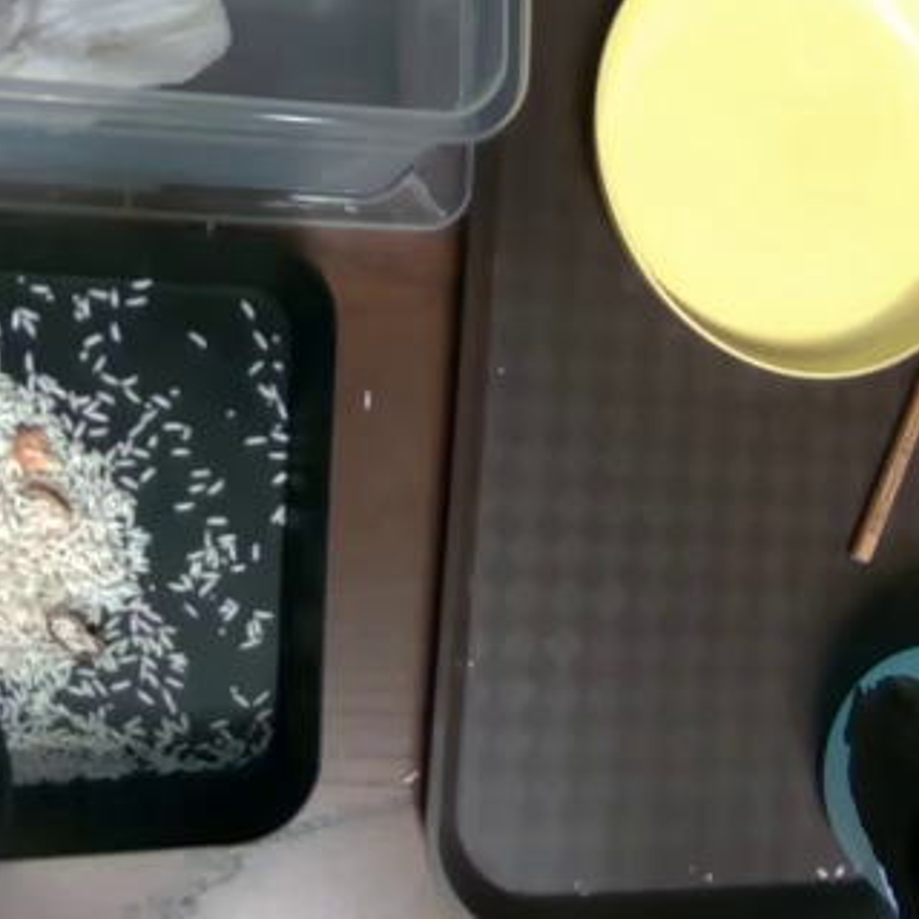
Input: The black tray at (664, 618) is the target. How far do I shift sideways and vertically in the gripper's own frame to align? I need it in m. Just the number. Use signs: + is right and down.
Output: (0.095, 0.162)
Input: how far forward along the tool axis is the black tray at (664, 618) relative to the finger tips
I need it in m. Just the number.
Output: 0.217
